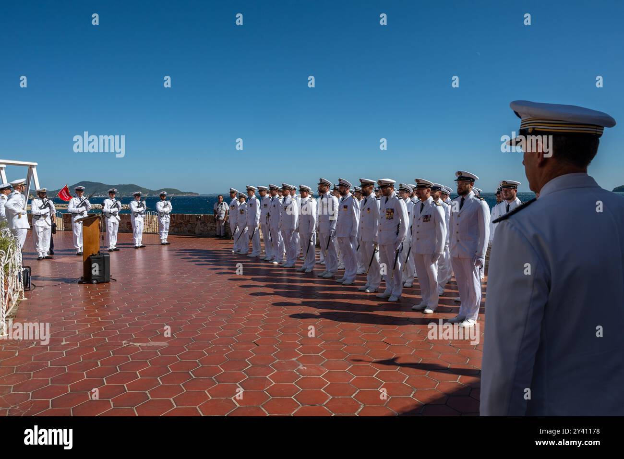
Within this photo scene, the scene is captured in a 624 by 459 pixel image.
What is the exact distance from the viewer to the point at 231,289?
26.3ft

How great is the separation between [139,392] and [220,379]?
767 mm

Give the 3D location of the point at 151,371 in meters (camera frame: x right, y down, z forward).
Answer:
(-1.75, 1.55, 4.10)

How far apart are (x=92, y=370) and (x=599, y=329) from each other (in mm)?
4588

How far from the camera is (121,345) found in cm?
484

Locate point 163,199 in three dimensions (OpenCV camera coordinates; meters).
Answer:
(-6.27, -1.27, 15.89)

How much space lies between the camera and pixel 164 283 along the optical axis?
860 centimetres

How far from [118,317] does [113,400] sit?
9.27ft

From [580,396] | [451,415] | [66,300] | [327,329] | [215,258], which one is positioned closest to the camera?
[580,396]

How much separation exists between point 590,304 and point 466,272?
200 inches

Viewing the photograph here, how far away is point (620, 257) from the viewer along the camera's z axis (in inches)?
45.8

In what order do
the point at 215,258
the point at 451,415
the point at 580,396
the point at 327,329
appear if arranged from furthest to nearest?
1. the point at 215,258
2. the point at 327,329
3. the point at 451,415
4. the point at 580,396

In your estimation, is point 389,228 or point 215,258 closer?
point 389,228

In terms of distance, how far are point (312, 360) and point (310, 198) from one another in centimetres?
672

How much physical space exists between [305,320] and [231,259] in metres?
6.77

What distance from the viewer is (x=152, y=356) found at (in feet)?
14.7

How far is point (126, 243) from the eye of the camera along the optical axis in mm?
16359

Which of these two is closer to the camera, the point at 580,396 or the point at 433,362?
the point at 580,396

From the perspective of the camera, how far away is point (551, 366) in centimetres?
120

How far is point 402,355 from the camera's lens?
459 cm

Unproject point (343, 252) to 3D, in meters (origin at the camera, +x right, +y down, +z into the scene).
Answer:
(0.76, 0.55, 9.12)
